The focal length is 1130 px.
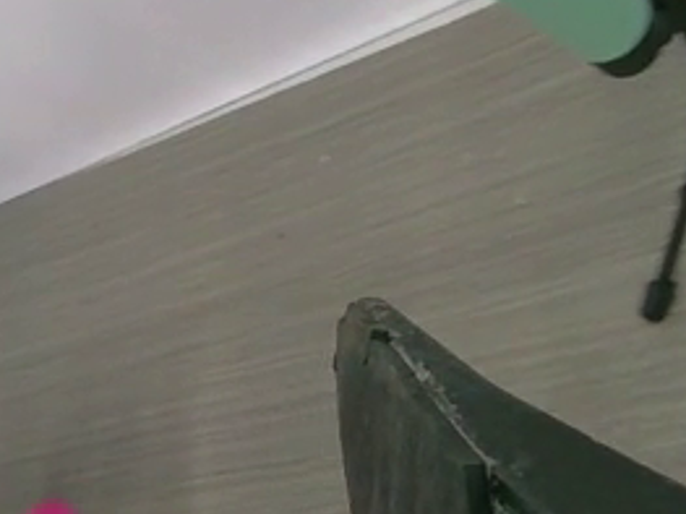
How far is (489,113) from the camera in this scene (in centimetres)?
70.7

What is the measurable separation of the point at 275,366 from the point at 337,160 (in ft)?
0.478

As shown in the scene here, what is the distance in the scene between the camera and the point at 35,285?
90.3 centimetres

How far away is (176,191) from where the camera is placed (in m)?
0.846

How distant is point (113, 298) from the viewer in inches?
33.07

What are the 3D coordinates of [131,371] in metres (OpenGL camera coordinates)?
(-0.152, -0.082, -0.797)

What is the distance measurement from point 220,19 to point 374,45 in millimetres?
108

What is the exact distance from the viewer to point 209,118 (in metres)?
0.857

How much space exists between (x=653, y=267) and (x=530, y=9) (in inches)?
10.22

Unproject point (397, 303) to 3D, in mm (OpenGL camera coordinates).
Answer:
(29, -27, -690)

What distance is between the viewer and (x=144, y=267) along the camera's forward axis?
2.734ft

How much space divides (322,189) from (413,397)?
655 mm

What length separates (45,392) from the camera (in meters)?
0.844

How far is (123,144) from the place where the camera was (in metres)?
0.904

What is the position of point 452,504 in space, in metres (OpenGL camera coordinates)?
(0.008, -0.020, -0.096)

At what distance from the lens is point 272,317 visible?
742mm
